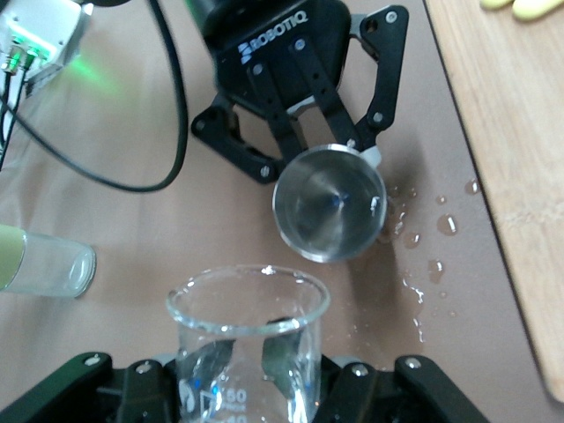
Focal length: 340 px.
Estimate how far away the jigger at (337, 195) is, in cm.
16.3
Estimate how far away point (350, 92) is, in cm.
30.1
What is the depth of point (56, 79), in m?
0.729
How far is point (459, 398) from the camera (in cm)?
8.9
